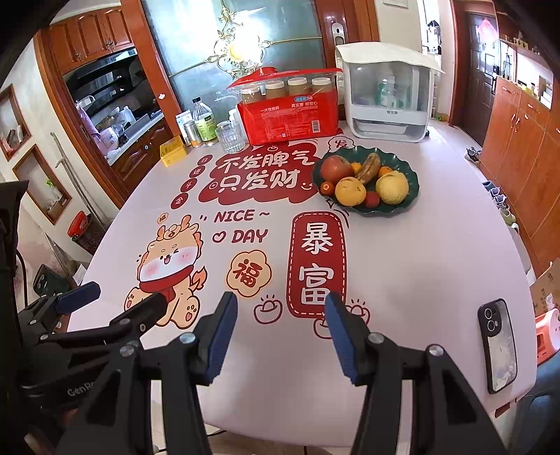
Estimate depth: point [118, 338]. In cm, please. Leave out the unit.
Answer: 8.2
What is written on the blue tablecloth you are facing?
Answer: The tablecloth is pale pinkish-white rather than blue, and it has Chinese characters and the words "NICE DAY" on it.
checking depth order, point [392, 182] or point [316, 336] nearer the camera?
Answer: point [316, 336]
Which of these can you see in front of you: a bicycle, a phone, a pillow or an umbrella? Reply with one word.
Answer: Phone
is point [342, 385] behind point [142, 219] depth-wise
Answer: no
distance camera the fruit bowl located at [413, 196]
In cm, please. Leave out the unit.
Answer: 35.7
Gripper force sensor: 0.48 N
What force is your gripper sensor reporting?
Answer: 0.48 N
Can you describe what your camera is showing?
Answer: Two black grippers reach over a table with a printed cover in a home, with food, containers and a phone on top and wooden cabinets around the room.
